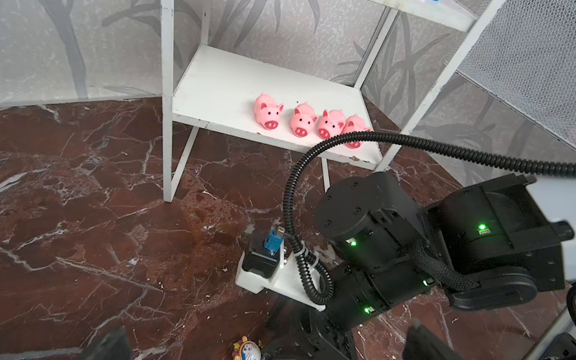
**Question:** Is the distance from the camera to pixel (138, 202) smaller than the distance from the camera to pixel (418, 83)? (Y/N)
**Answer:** Y.

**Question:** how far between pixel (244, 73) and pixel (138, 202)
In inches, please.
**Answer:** Approx. 10.0 inches.

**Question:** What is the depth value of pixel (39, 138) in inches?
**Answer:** Approx. 17.6 inches.

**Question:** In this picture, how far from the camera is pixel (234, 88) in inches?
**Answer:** Approx. 16.0 inches.

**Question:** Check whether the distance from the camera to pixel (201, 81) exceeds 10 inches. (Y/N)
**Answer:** Y.

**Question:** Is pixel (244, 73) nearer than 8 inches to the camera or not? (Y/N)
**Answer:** N.

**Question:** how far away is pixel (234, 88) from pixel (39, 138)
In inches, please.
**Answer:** Approx. 13.9 inches.

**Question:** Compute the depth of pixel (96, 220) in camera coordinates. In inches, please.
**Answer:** Approx. 15.2 inches.

